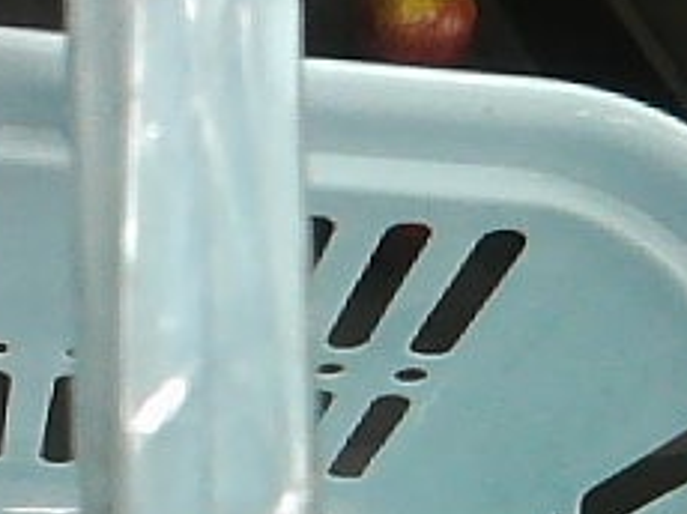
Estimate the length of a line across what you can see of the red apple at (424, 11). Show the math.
Physical size ≈ 6.8 cm
Endpoints: (362, 11), (476, 11)
Apparent size = 476 − 362 = 114 px
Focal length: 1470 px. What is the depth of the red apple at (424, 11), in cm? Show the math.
Distance = focal length × physical size / apparent size = 1470 × 6.8 / 114 = 87.7 cm
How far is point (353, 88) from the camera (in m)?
0.220
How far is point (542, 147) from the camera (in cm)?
22.6
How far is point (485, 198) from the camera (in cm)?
22.9
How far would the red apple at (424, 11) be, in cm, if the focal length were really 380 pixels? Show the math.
Distance = focal length × physical size / apparent size = 380 × 6.8 / 114 = 22.7 cm
